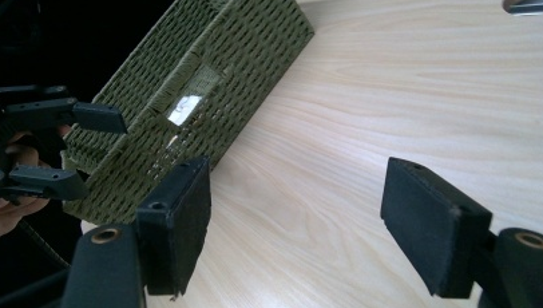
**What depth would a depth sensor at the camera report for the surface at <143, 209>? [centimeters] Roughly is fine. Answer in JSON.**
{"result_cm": 7}

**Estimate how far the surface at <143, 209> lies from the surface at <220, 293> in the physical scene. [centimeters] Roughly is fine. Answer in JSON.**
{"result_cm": 25}

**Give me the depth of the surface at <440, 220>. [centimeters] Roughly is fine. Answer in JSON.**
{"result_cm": 7}

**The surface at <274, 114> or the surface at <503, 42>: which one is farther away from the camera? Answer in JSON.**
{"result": "surface at <274, 114>"}

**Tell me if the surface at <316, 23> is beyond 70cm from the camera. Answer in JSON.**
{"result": false}

